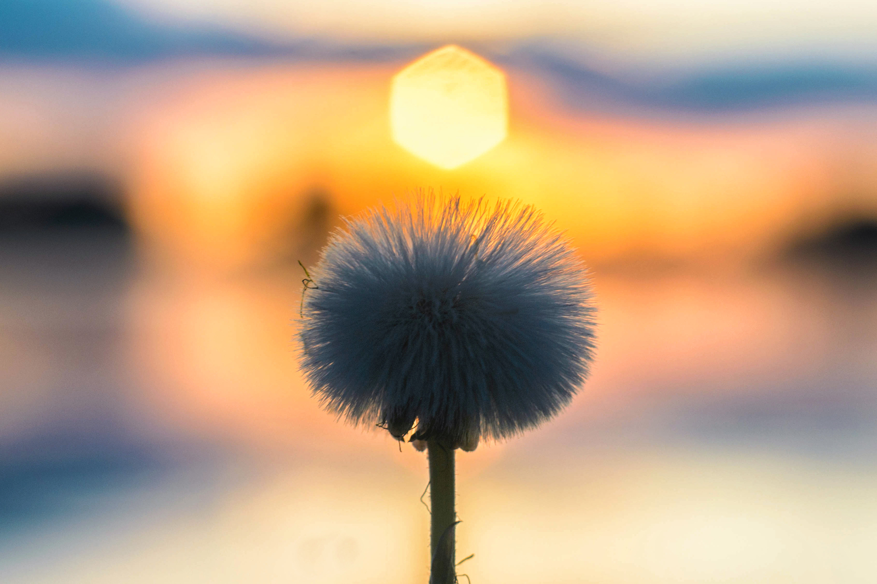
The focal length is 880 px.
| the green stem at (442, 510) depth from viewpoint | 4.7in |
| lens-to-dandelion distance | 4.6in |
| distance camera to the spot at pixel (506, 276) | 4.7in |
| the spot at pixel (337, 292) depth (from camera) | 4.8in |
